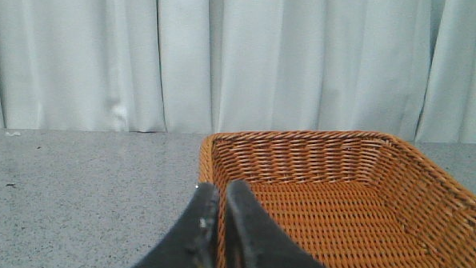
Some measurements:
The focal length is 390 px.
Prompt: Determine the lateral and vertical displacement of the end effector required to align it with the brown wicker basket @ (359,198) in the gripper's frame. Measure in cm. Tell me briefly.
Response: It's 16.3 cm to the right and 17.4 cm down.

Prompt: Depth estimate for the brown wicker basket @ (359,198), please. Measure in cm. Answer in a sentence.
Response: The estimated depth of the brown wicker basket from the camera is 45.2 cm.

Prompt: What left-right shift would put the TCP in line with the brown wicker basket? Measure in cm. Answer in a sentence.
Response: The lateral shift required before the jaws line up with the brown wicker basket is 16.3 cm to the right.

